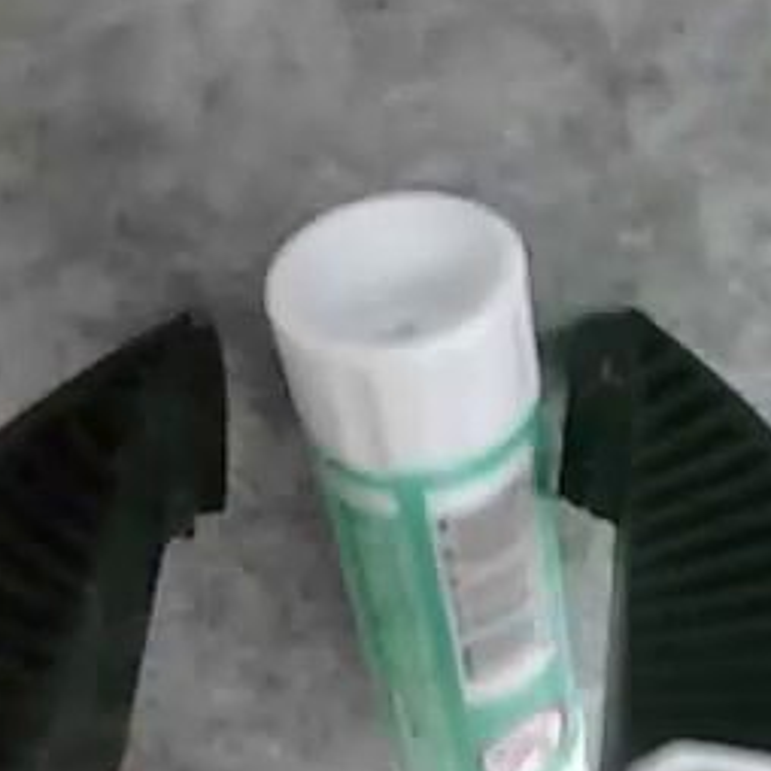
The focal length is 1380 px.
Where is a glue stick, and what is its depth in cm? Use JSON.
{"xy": [396, 295], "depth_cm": 10.5}
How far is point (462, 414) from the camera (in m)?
0.11
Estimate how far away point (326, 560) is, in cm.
13.7
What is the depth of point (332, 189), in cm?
11.1
